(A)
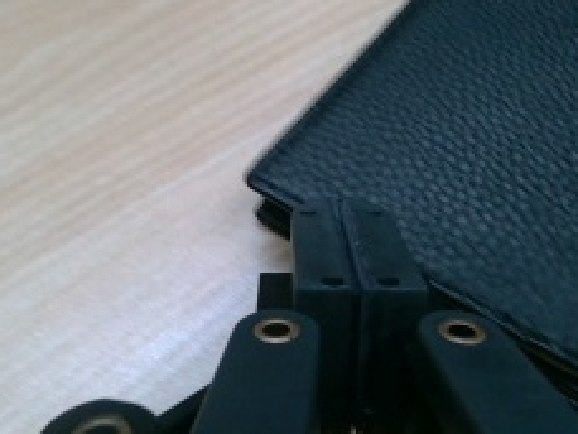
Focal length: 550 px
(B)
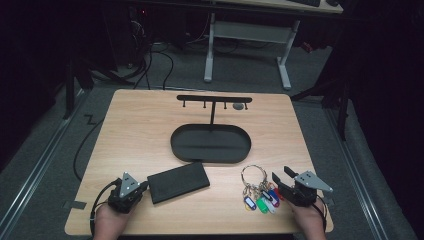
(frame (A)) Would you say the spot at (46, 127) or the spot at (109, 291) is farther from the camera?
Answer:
The spot at (46, 127)
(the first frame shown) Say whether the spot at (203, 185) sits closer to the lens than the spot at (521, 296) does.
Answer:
No
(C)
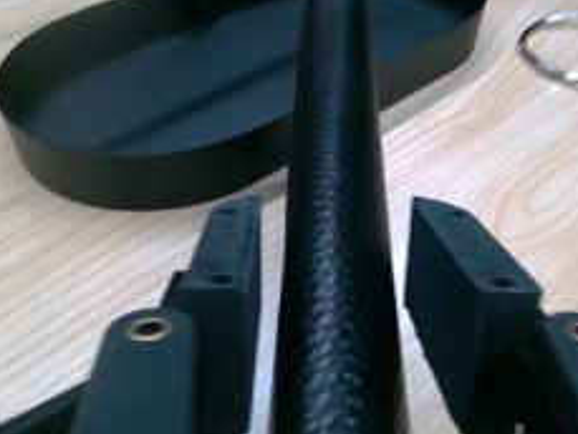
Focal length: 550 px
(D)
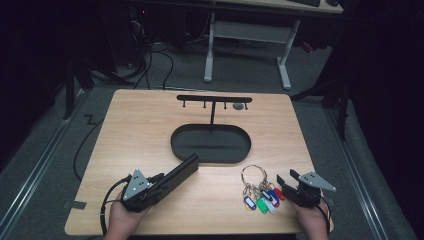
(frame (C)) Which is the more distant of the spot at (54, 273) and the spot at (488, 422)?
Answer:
The spot at (54, 273)
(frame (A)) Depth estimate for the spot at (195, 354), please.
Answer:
11.8 cm
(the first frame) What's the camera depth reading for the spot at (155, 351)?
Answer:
11.9 cm
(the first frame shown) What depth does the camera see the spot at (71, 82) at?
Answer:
16.7 cm
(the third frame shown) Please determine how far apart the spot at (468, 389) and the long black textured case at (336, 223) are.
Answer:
3.6 cm
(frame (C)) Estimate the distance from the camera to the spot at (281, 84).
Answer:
30.6 cm
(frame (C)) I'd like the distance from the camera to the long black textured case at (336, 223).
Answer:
10.0 cm
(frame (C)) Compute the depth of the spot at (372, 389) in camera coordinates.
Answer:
7.7 cm
